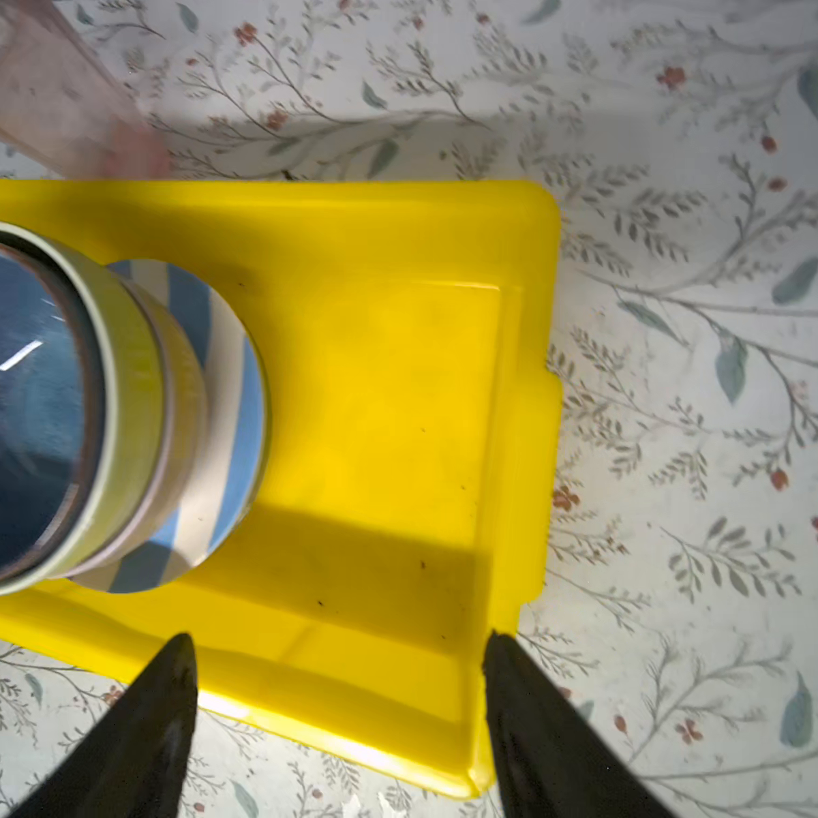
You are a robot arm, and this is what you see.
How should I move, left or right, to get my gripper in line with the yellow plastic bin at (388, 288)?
That's right.

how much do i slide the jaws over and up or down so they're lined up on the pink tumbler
Translate 16.6 centimetres to the left and 11.7 centimetres up.

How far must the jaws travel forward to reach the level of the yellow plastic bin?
Something like 24.4 centimetres.

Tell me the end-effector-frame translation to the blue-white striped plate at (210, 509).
Using the gripper's own axes, the move from the fingertips to the blue-white striped plate at (210, 509) is 7.8 centimetres to the left, 9.5 centimetres down and 16.1 centimetres forward.

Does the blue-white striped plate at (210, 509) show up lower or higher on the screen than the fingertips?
The blue-white striped plate at (210, 509) is higher in the frame.

